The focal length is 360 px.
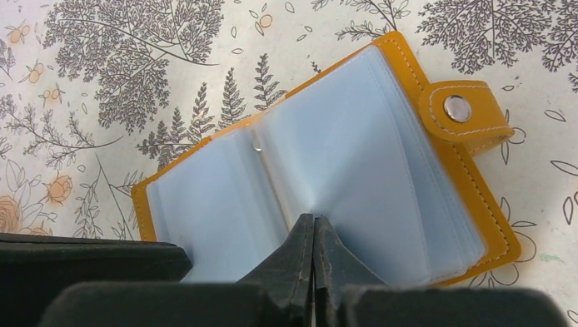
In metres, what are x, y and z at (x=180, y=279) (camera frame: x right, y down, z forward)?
(-0.049, 0.053, 0.166)

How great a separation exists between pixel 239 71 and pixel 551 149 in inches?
5.72

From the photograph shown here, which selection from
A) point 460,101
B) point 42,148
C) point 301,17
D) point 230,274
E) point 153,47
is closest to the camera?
point 460,101

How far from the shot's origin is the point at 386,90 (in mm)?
140

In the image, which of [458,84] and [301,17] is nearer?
[458,84]

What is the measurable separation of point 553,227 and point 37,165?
286 mm

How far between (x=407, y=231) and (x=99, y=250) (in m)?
0.112

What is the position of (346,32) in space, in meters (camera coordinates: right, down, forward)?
(0.028, -0.061, 0.170)

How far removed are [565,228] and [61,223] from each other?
0.839 feet

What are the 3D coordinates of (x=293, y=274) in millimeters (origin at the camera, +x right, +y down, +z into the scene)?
(1, 26, 84)

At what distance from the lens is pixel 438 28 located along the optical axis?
0.152 metres

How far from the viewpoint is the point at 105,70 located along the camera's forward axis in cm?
23.6

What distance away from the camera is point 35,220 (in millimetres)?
234

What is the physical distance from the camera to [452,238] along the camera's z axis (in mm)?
118

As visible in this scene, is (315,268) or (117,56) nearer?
(315,268)

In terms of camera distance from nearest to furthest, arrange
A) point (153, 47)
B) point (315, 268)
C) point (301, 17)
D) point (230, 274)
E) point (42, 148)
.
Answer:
point (315, 268)
point (230, 274)
point (301, 17)
point (153, 47)
point (42, 148)

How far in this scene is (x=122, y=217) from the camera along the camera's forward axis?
203 mm

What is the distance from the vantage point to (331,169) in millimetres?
146

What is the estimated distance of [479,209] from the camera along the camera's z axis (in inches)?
4.73

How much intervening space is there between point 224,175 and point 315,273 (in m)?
0.092

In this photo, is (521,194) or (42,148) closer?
(521,194)

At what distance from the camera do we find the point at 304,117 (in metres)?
0.158

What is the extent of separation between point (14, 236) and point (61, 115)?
139mm
